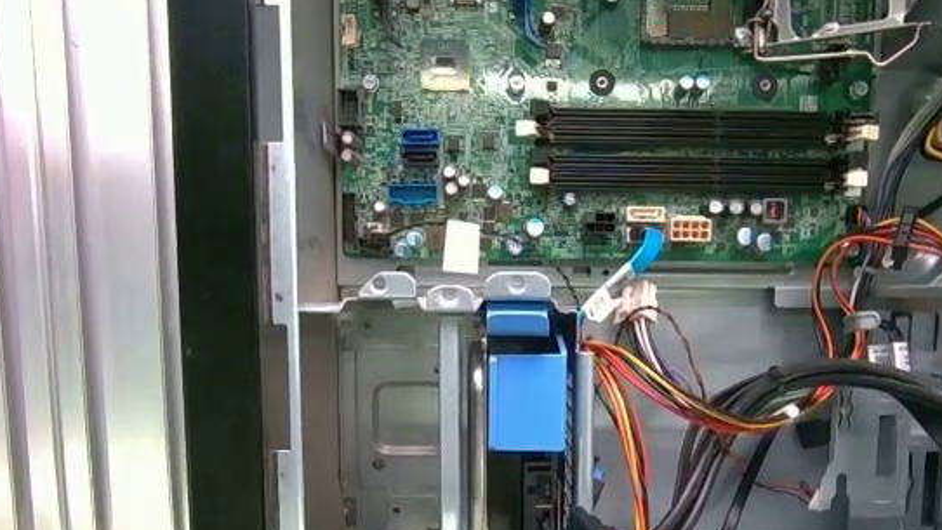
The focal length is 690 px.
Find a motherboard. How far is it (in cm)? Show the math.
Pixel: (565, 96)
Edge pixels: (338, 102), (869, 102)
Size in the image = 869 - 338 = 531 px
Actual size ≈ 24.9 cm
Distance from the camera = focal length × actual size / size in the image = 690 × 24.9 / 531 = 32.4 cm
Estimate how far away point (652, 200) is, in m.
0.324
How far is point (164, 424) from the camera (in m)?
0.352
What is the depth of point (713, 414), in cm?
27.8
